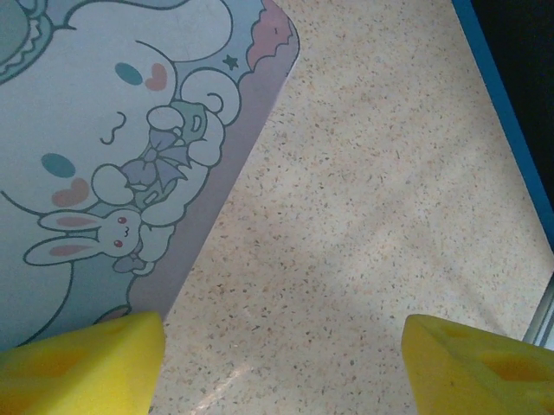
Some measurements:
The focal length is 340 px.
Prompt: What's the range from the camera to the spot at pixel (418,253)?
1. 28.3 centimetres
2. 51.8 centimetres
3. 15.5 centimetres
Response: 1

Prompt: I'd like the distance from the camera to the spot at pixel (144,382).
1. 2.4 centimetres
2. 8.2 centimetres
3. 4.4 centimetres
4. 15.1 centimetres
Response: 2

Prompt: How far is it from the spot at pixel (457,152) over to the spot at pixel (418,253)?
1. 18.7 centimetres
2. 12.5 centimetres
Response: 2

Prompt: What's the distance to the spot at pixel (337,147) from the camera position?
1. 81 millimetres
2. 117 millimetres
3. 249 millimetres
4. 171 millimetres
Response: 3

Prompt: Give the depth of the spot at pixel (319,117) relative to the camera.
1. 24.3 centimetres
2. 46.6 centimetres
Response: 1

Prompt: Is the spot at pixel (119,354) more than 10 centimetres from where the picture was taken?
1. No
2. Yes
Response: 1

